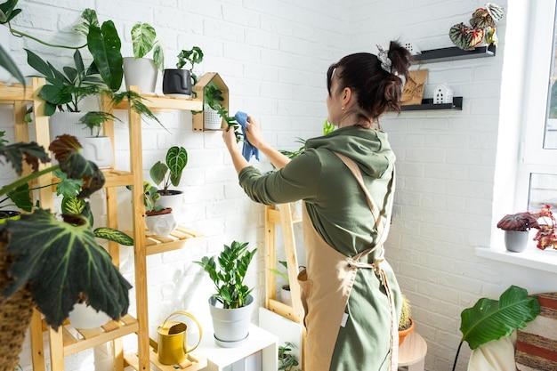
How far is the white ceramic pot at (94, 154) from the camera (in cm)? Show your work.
Edges: (81, 152), (113, 152)
True size ≈ 9.5 cm
Apparent size = 113 − 81 = 32 px
Focal length ≈ 420 px
Depth = focal length × true size ÷ apparent size = 420 × 9.5 ÷ 32 = 124.7 cm
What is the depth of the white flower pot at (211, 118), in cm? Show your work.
Edges: (207, 106), (207, 130)
True size ≈ 9.9 cm
Apparent size = 130 − 106 = 24 px
Depth = focal length × true size ÷ apparent size = 420 × 9.9 ÷ 24 = 173.2 cm
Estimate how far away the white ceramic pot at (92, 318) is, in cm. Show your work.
Edges: (68, 318), (111, 319)
True size ≈ 12.4 cm
Apparent size = √((111 − 68)² + (319 − 318)²) = 43 px
Depth = focal length × true size ÷ apparent size = 420 × 12.4 ÷ 43 = 121.1 cm
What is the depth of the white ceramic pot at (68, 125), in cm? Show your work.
Edges: (50, 130), (90, 130)
True size ≈ 11.7 cm
Apparent size = 90 − 50 = 40 px
Depth = focal length × true size ÷ apparent size = 420 × 11.7 ÷ 40 = 122.8 cm
